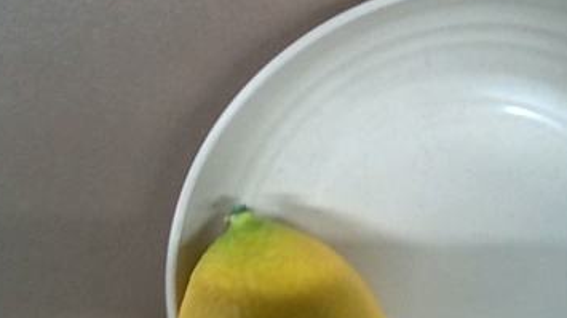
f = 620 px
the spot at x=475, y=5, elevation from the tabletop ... 2.0 cm.
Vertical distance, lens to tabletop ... 20.2 cm.
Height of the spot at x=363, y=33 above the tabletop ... 2.0 cm.
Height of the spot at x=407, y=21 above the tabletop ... 1.9 cm.
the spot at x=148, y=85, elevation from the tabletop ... 0.0 cm.
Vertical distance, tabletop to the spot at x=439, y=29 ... 1.6 cm.
